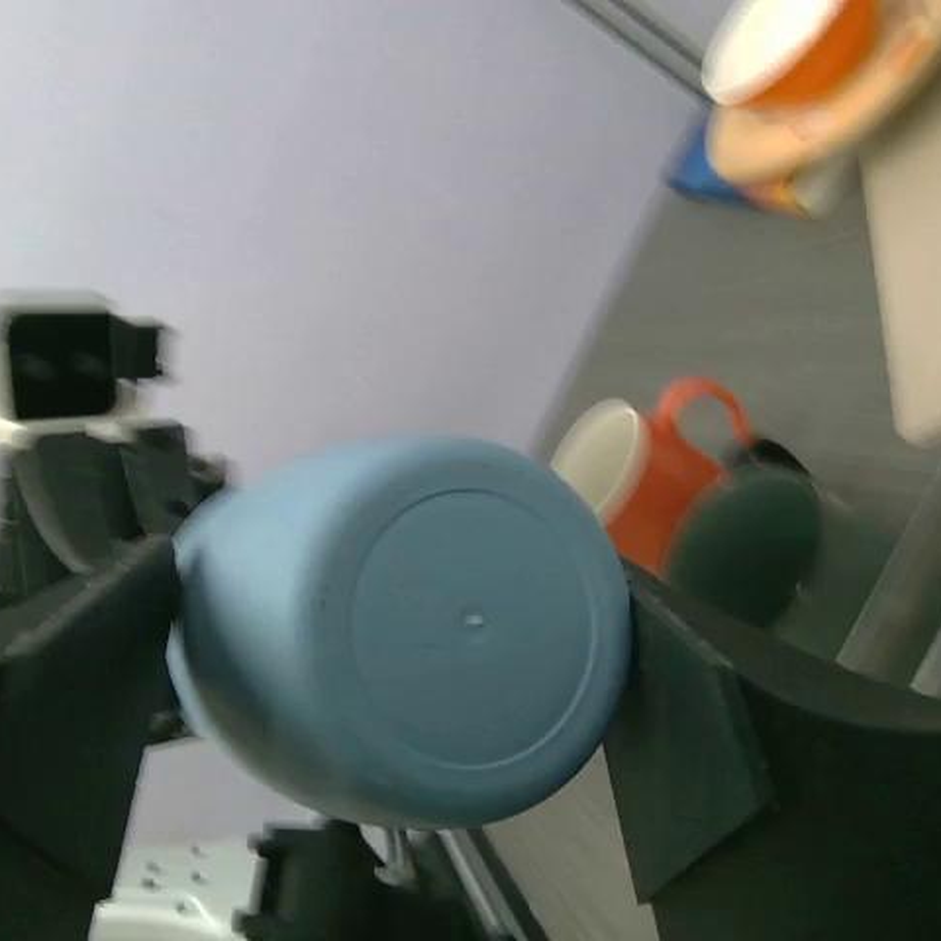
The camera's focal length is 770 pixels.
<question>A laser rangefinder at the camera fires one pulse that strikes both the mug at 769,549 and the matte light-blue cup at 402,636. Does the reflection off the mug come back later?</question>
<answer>Yes</answer>
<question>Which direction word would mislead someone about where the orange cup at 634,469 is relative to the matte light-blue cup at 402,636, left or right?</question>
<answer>Left</answer>
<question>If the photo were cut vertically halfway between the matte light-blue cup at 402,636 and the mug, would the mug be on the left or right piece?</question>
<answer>Right</answer>
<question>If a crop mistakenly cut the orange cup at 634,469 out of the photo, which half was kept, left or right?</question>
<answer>Left</answer>
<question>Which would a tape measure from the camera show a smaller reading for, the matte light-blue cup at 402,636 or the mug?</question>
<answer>The matte light-blue cup</answer>
